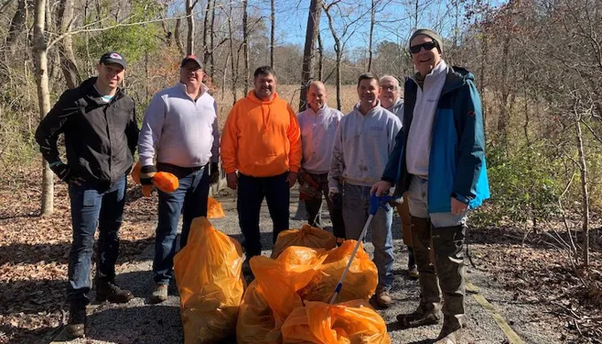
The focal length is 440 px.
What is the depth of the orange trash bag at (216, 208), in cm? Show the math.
Endpoints: (211, 196), (211, 218)
Actual size ≈ 30.5 cm
Apparent size = 218 - 196 = 22 px
Depth = focal length * actual size / apparent size = 440 * 30.5 / 22 = 610.0 cm
